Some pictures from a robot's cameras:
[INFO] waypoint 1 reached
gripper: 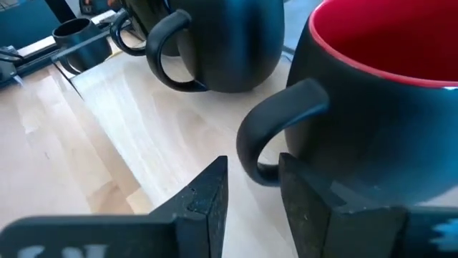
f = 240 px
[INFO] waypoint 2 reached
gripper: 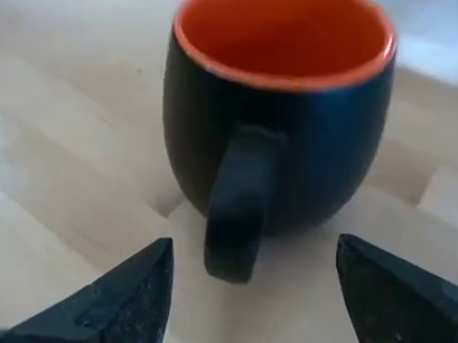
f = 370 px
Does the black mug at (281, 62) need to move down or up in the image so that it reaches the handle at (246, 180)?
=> down
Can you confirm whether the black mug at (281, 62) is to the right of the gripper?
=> yep
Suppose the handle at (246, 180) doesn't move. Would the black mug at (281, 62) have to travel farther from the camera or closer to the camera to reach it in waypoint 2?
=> closer
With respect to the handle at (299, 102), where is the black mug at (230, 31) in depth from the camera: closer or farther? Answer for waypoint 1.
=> farther
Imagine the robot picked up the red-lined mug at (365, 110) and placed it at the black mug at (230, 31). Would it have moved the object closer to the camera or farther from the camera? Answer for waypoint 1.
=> farther
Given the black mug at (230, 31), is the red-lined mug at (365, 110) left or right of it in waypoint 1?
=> right
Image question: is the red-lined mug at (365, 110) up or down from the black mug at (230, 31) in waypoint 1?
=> down
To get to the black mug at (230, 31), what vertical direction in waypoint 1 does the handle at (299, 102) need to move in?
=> up
